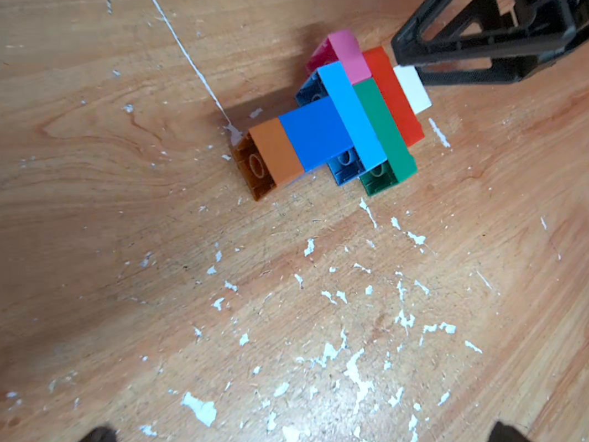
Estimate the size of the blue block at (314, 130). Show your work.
Physical size: about 3.1 cm
Endpoints: (303, 106), (329, 159)
Size in the image = sqrt((329 - 303)^2 + (159 - 106)^2) = 59 px
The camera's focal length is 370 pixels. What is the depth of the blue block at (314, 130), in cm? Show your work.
Depth = focal length * physical size / size in the image = 370 * 3.1 / 59 = 19.4 cm
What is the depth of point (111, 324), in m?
0.175
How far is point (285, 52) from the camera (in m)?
0.249
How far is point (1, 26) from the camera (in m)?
0.176
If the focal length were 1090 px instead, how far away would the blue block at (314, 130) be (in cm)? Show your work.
Depth = focal length * physical size / size in the image = 1090 * 3.1 / 59 = 57.3 cm
